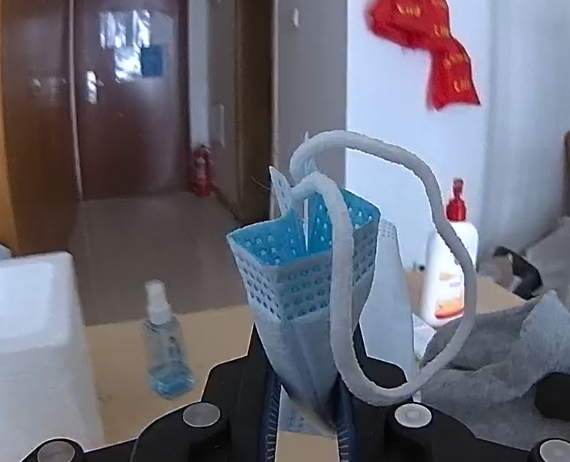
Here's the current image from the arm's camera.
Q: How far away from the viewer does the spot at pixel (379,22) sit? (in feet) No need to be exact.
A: About 5 ft
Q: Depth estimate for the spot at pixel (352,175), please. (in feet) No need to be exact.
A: About 6 ft
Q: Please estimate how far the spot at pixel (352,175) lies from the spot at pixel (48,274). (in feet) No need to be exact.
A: About 5 ft
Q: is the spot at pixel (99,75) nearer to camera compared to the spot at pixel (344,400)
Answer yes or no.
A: No
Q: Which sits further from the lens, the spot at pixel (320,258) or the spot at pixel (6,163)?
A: The spot at pixel (6,163)
